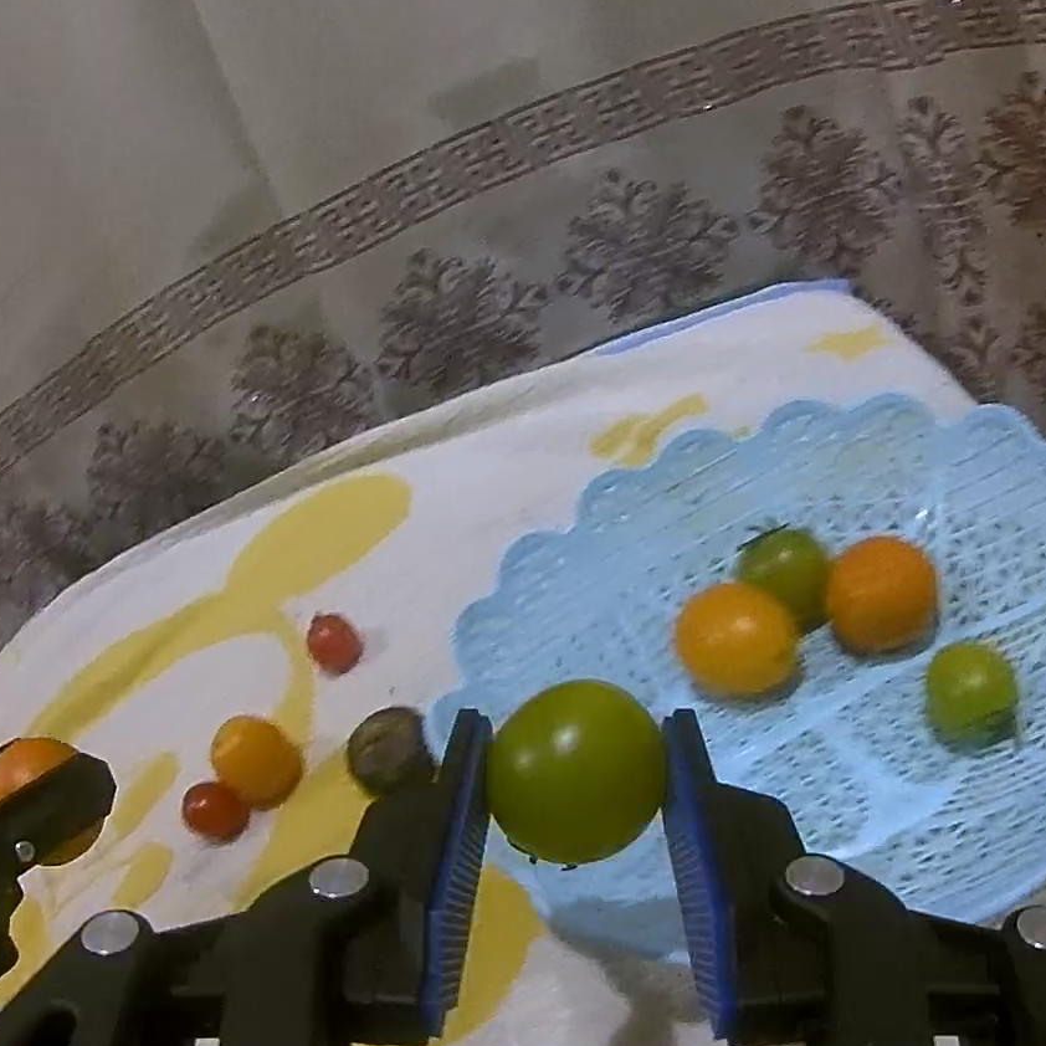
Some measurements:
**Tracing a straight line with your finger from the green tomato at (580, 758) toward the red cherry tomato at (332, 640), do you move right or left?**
left

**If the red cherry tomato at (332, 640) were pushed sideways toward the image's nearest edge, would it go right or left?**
left

